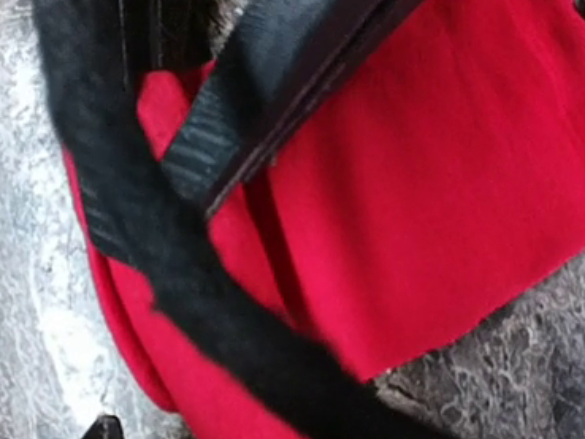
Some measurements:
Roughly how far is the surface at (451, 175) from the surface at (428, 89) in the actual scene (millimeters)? 21 millimeters
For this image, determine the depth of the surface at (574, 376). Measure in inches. 4.8 inches
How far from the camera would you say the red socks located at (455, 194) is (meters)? 0.121 meters
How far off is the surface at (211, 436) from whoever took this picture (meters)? 0.090 meters
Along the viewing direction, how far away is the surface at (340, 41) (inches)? 2.8 inches
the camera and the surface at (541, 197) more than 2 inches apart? Yes
